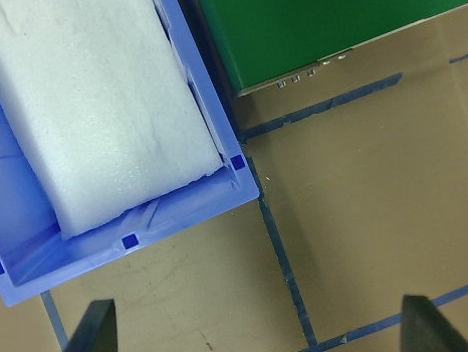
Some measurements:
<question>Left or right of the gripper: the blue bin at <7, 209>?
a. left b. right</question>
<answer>a</answer>
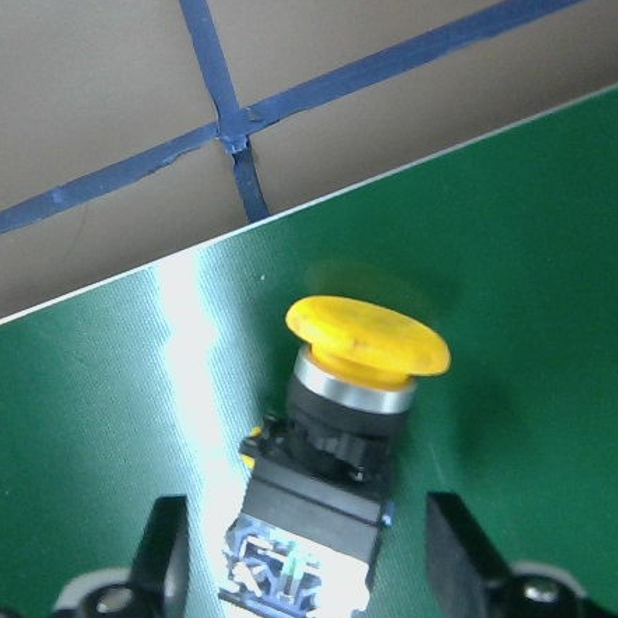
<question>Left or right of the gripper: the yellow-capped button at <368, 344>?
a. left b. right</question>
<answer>b</answer>
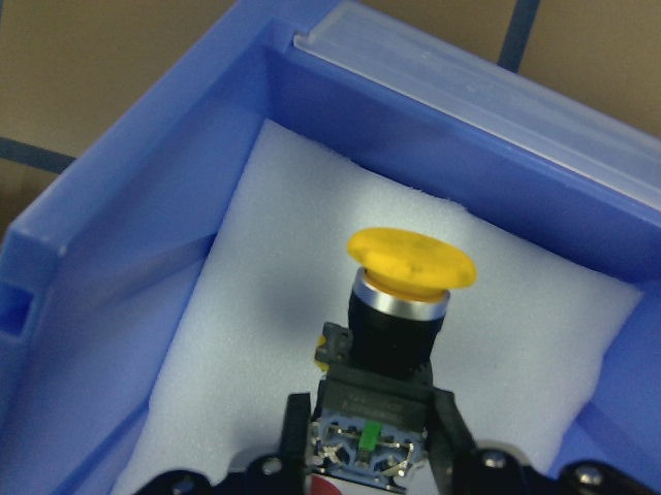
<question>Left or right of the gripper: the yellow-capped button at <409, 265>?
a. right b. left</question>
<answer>a</answer>
